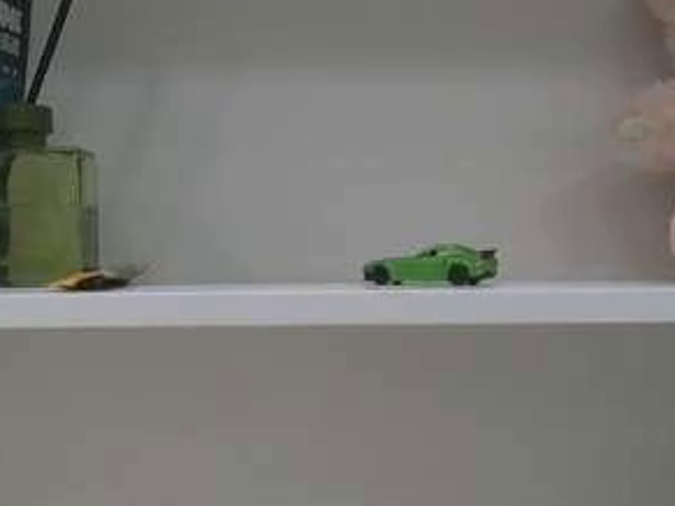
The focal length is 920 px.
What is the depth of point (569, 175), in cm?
71.1
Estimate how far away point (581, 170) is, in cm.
71.0
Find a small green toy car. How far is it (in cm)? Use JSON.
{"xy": [455, 265], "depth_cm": 53.9}
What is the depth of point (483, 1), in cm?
69.0
